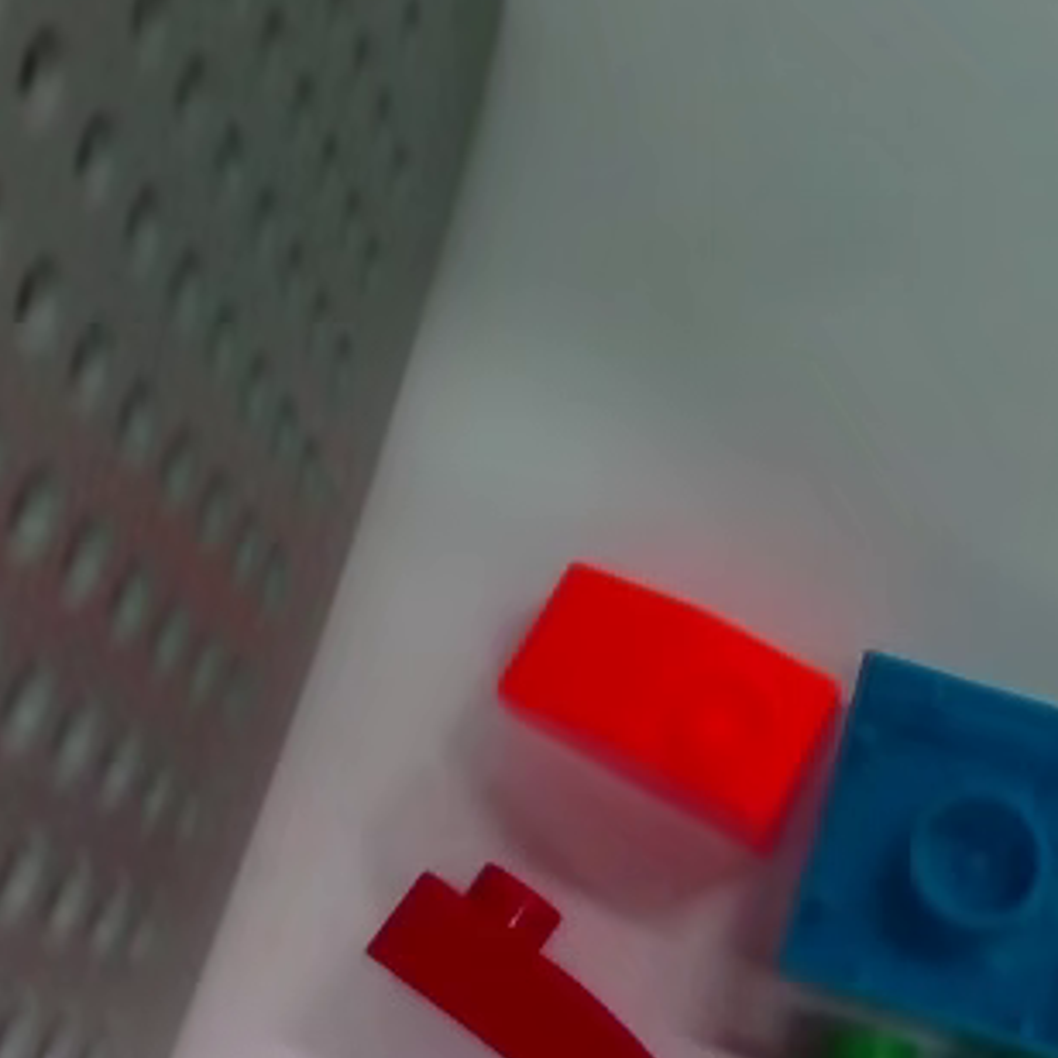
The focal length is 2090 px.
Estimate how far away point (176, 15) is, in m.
0.141
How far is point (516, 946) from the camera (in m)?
0.196
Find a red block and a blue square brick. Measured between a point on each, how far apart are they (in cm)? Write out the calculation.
Red block: at (630, 671), depth: about 20.5 cm
Blue square brick: at (973, 884), depth: about 20.2 cm
Offset in the image plane: about 3.9 cm
Depth offset = 20.5 - 20.2 = 0.3 cm
Total distance = sqrt(offset in the image plane^2 + depth offset^2) = sqrt(3.9^2 + 0.3^2) = 3.9 cm
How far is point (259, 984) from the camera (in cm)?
20.8
